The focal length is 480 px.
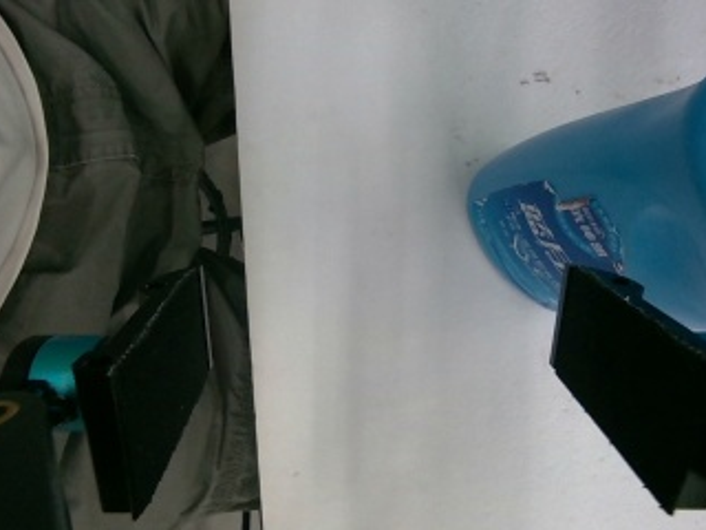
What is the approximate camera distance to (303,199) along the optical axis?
10.11 inches

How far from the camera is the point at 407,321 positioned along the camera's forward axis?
0.262 metres

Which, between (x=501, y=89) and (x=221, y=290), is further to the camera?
(x=221, y=290)

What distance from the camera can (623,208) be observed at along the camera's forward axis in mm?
134

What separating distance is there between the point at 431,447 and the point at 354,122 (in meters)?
0.182

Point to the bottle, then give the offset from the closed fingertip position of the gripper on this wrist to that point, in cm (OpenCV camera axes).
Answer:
(658, 199), offset (7.1, -2.4, 0.7)

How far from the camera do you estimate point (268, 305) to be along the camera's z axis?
0.847ft

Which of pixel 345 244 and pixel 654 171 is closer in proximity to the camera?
pixel 654 171

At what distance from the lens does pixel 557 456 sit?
0.883 ft

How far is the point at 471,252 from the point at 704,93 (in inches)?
6.35

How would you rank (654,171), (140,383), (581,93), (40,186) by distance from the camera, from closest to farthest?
(140,383)
(654,171)
(40,186)
(581,93)

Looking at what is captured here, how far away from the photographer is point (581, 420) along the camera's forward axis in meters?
0.269

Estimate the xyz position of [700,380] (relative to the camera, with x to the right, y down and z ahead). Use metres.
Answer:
(0.049, 0.016, 0.069)

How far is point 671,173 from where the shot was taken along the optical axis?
11.1 centimetres

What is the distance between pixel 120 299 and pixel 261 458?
12.2 cm

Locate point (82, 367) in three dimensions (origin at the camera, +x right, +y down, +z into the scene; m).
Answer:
(-0.040, 0.015, 0.068)

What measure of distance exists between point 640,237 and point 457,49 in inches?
6.52

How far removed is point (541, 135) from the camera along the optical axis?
193mm
